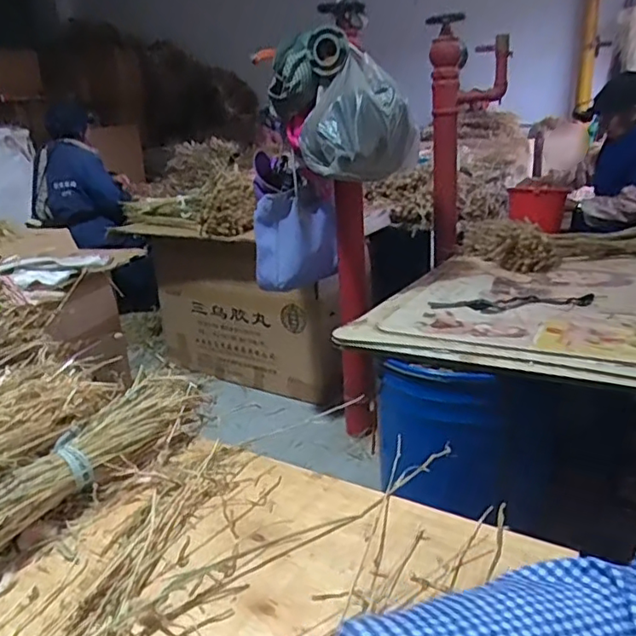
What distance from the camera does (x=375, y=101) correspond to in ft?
4.481

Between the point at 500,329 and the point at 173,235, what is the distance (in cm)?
127.5

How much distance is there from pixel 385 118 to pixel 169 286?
4.218 ft

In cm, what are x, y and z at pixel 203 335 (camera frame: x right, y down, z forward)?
(-44.6, 6.8, 228.8)

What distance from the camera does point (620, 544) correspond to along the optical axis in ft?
4.024

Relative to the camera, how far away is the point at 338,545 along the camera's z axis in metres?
0.550

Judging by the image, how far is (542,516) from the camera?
3.998 feet

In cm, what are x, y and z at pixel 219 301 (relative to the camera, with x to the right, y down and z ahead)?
(-36.0, -6.1, 215.1)

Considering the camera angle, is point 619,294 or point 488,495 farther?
point 619,294

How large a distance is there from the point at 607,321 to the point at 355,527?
34.41 inches

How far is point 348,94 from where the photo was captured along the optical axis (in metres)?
1.374

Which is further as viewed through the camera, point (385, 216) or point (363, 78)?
point (385, 216)

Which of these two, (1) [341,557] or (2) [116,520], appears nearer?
(1) [341,557]

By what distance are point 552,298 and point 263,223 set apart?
76.0 cm

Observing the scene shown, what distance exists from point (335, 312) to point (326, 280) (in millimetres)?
254

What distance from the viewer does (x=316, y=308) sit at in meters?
1.992

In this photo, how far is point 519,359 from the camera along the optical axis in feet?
3.496

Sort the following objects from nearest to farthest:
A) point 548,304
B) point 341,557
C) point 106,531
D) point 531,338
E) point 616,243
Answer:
point 341,557
point 106,531
point 531,338
point 548,304
point 616,243

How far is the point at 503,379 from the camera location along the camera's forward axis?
1040 mm

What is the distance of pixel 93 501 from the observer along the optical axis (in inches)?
24.84

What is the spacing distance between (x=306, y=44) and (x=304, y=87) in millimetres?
109

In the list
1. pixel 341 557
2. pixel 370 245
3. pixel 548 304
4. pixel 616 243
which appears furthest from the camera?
pixel 370 245

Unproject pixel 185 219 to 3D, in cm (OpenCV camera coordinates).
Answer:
(-50.1, -37.2, 222.3)
